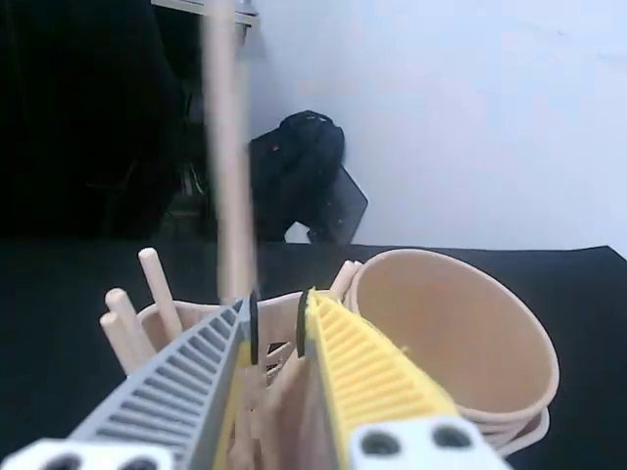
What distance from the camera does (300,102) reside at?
1441 mm

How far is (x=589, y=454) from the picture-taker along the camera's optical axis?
36.3 centimetres

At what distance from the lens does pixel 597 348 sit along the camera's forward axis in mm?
472

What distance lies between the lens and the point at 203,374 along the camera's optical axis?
3.73 inches

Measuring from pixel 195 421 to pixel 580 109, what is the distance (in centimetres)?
81.0

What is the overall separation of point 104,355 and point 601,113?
0.746m

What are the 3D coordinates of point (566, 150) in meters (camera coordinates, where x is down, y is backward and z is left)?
(-0.131, -0.732, -0.432)

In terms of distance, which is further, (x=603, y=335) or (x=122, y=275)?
(x=603, y=335)

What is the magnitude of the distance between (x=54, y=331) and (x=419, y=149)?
87.5 cm

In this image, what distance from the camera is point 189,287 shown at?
395mm

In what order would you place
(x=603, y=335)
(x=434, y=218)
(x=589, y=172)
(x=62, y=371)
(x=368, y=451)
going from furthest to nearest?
(x=434, y=218)
(x=589, y=172)
(x=603, y=335)
(x=62, y=371)
(x=368, y=451)

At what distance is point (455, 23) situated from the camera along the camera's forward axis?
0.933 meters

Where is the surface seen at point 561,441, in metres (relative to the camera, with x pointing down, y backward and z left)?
(0.174, -0.368, -0.214)

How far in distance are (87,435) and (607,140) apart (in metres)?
0.796

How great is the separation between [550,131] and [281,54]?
0.977m

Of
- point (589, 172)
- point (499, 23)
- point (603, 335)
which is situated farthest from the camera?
point (499, 23)

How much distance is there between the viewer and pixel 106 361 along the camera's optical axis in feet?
1.020

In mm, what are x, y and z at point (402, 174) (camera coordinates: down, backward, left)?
(-134, -1075, -240)

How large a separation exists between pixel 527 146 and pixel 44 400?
0.803m

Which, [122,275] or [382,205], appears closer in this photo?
[122,275]

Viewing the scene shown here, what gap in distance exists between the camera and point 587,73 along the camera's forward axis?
69.6cm

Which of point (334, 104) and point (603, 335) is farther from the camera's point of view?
point (334, 104)

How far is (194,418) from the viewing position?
0.274 feet
